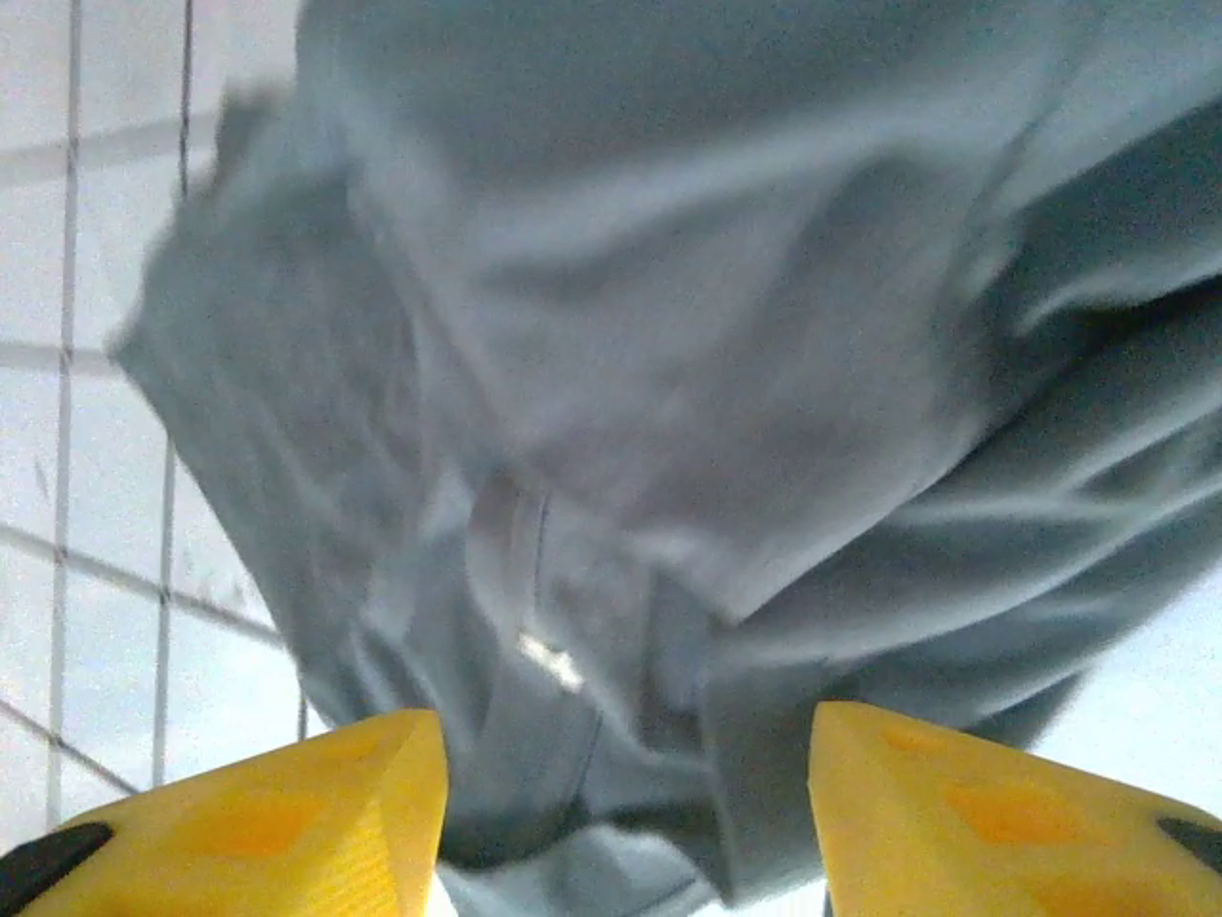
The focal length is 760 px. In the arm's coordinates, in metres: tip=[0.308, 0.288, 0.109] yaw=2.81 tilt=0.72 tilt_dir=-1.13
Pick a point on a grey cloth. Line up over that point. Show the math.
Grey cloth: at (642, 381)
Spot straight below the gripper: (808, 640)
Error right in the image ≈ -0.023 m
Error up in the image ≈ 0.052 m
Image right, in the arm's axes = (cos(yaw), sin(yaw)) = (cos(2.81), sin(2.81)) = (-0.946, 0.326)
Image up, in the arm's axes = (-sin(yaw), cos(yaw)) = (-0.326, -0.946)
Move = error right × image right + error up × image up = -0.023 × (-0.946, 0.326) + 0.052 × (-0.326, -0.946) = (0.005, -0.057) m
Goal = tip + move = (0.308, 0.288) + (0.005, -0.057) = (0.313, 0.231) m
Distance to move = √(0.005² + (-0.057)²) = 0.057 m
Lined up before the move (within 0.02 m)? 0.057 ≥ 0.02, so no
